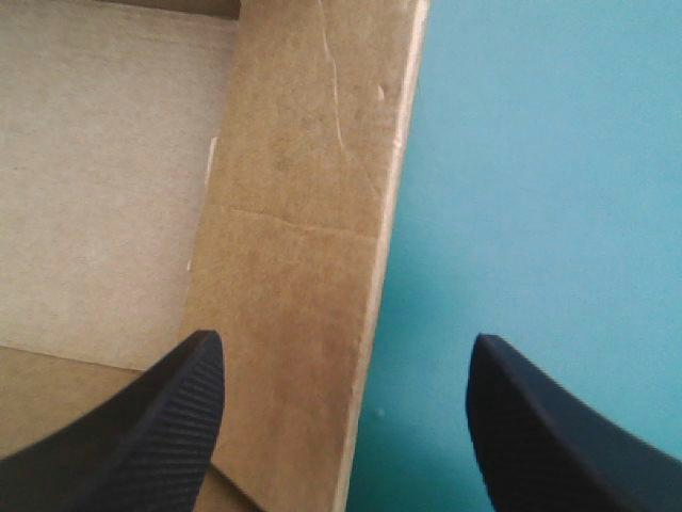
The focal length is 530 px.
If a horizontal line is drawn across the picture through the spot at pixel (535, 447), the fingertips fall above it.
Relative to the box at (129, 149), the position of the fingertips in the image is lower.
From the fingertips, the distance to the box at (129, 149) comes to 18.6 cm.
